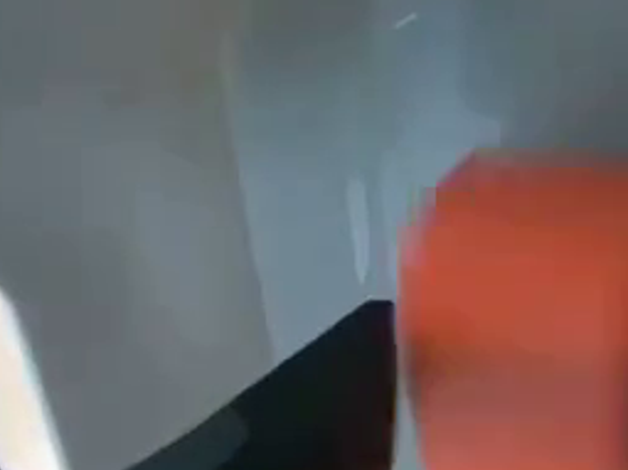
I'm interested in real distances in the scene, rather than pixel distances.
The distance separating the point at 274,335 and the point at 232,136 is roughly 4.2 cm.
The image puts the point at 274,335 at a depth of 16.2 cm.
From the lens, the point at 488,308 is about 9.5 cm away.
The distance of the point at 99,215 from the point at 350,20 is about 4.9 cm.
